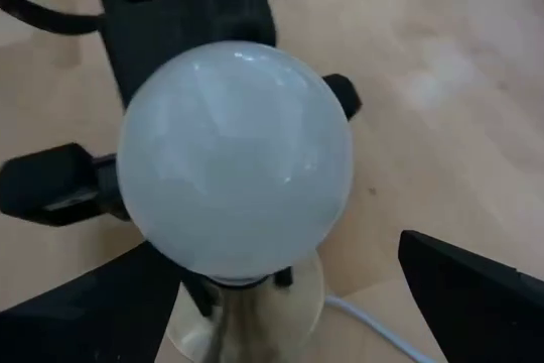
Query: The white lightbulb: left or right of the hand?
Result: To grasp the white lightbulb, the jaws have to slide left.
Query: How big a vertical shift, in the tool frame, aims the gripper at the white lightbulb? No need to be exact.
Result: The up/down offset of the white lightbulb from the tool axis, in the tool frame, is 35 mm up.
